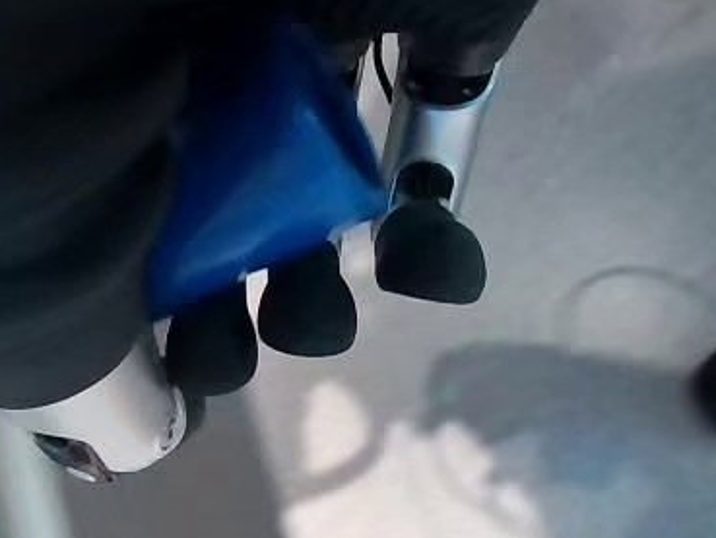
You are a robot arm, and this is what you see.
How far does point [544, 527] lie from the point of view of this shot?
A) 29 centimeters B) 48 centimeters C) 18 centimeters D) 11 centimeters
B
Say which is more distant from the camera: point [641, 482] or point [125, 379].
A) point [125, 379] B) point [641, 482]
B
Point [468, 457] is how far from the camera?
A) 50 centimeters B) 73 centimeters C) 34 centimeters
A
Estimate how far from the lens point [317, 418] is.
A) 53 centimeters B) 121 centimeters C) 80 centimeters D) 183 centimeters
A
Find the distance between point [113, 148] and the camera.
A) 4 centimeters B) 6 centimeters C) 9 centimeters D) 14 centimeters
B
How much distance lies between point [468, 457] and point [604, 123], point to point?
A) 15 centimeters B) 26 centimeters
B
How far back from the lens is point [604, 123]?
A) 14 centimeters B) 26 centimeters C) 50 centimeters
C
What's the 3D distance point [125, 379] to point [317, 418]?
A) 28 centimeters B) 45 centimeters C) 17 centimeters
B
